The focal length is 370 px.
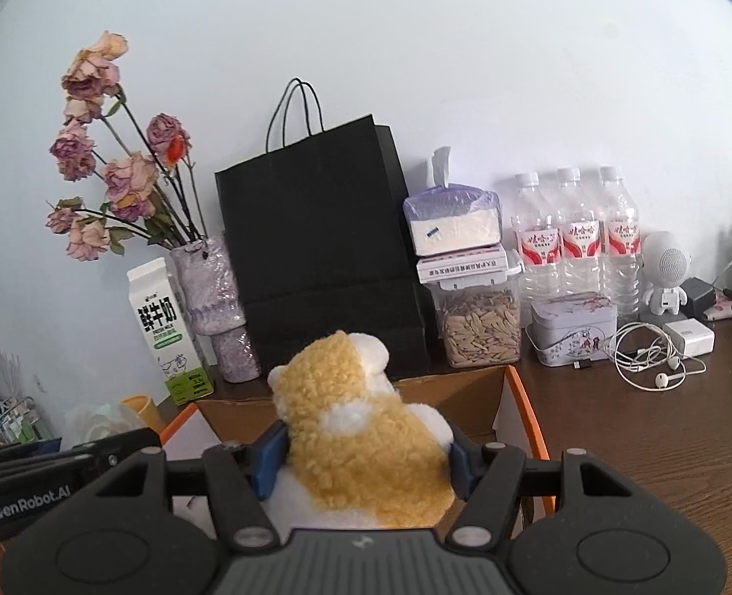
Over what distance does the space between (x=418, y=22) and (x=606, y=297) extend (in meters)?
0.463

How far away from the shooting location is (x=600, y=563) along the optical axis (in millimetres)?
38

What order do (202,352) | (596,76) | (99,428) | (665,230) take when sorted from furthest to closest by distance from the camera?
(202,352)
(665,230)
(596,76)
(99,428)

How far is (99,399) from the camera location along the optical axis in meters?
0.936

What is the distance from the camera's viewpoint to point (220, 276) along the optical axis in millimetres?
524

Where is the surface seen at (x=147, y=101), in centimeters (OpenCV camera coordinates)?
(-43.3, -41.0, 57.6)

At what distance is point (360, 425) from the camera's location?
11.6 centimetres

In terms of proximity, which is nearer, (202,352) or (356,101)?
(356,101)

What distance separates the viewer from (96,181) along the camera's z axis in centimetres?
67.0

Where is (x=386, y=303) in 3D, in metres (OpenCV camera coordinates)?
(0.025, 0.007, 0.459)

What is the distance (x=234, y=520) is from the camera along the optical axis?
5.6cm

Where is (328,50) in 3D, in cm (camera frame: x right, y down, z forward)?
(-5.6, -38.3, 47.9)

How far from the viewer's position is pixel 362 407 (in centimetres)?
12.4

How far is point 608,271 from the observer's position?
430mm

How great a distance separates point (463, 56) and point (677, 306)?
470 mm

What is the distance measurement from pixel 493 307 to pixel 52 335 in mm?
1325

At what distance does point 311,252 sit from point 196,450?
27.8 centimetres

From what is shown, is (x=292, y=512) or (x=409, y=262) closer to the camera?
(x=292, y=512)

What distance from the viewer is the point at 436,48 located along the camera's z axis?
0.442m

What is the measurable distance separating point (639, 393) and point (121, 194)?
2.175 feet

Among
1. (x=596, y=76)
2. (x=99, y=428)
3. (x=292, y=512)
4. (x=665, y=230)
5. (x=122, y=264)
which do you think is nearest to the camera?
(x=292, y=512)

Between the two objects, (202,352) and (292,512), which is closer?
(292,512)

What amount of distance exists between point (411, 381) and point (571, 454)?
23.8 cm
